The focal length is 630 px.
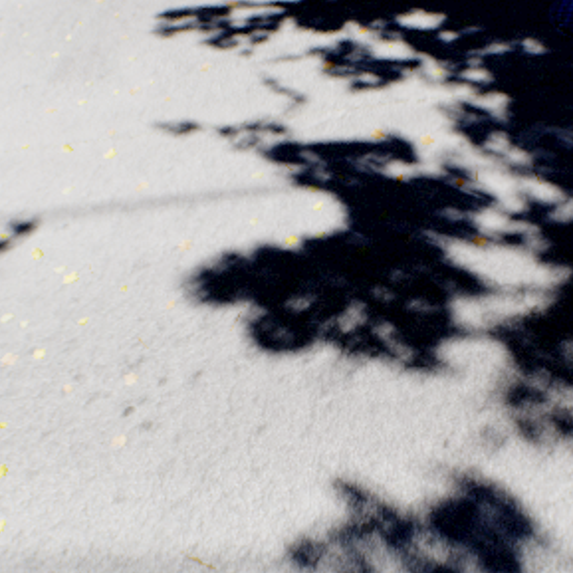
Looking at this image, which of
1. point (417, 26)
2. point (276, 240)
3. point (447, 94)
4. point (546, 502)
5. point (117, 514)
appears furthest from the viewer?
point (417, 26)

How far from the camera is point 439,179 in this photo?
4357mm

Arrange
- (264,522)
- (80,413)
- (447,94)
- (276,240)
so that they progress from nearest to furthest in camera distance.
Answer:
1. (264,522)
2. (80,413)
3. (276,240)
4. (447,94)

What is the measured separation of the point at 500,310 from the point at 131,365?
2.17 m

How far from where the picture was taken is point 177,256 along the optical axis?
443cm

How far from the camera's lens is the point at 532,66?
5.05 m

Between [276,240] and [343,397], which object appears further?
[276,240]

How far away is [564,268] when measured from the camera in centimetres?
356

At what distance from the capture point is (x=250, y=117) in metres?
5.43

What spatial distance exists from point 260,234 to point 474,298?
155 centimetres

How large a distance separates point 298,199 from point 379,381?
1.70m

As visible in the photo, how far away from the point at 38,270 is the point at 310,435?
2.51 metres

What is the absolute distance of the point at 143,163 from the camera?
209 inches

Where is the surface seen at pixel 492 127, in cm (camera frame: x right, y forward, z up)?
(153, 462, 115)

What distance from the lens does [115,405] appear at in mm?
3657

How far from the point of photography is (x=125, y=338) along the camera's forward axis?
401 cm

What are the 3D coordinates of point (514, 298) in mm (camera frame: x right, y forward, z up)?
(1306, 3500, -75)

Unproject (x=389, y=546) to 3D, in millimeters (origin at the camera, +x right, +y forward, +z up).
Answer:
(466, 2723, -1165)

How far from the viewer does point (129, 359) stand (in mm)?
3874

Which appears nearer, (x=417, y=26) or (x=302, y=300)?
(x=302, y=300)

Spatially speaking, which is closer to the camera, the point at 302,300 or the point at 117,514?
the point at 117,514

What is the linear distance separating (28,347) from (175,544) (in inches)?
70.5

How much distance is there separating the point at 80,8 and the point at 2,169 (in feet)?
9.93
